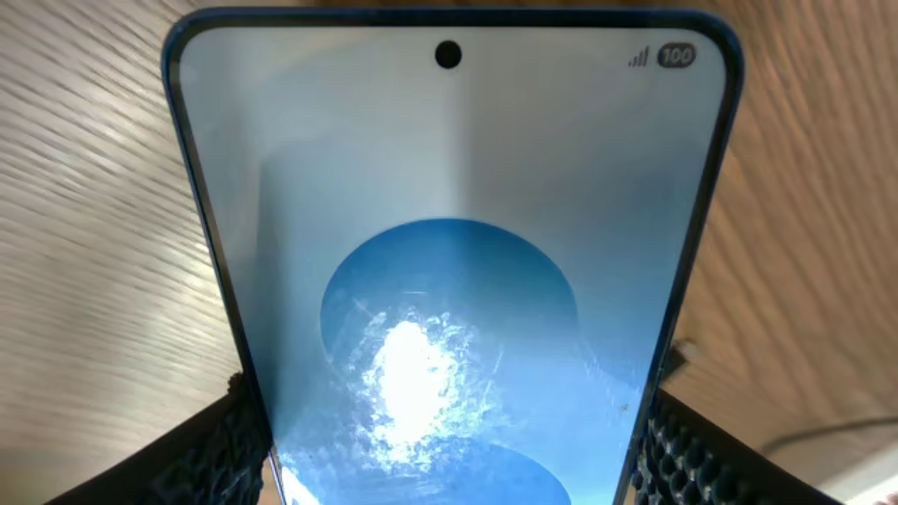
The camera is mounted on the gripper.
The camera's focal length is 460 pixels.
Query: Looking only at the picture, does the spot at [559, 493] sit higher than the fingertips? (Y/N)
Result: N
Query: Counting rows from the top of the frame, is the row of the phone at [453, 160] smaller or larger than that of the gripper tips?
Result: smaller
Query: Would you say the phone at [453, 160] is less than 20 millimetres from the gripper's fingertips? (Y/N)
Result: N
